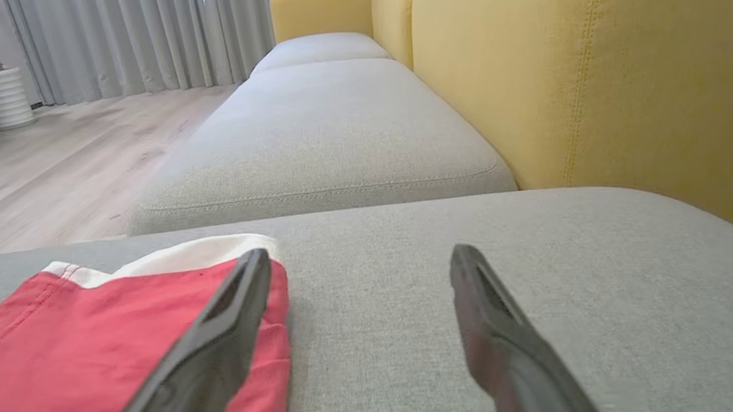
Question: Which is farther from the spot the photo was taken from, the folded garment near (73, 379) or the point at (78, 177)? Answer in a sentence.
Answer: Of the folded garment near (73, 379) and the point at (78, 177), the more remote from the camera is the point at (78, 177).

Question: Estimate how far from the lens the point at (132, 23) is. No need to be exact. Answer in a sentence.
Answer: The camera sees the point at (132, 23) at a depth of 336 cm.

Question: Tell me if the point at (240, 294) is beyond 20 cm from the camera.
Answer: Nope.

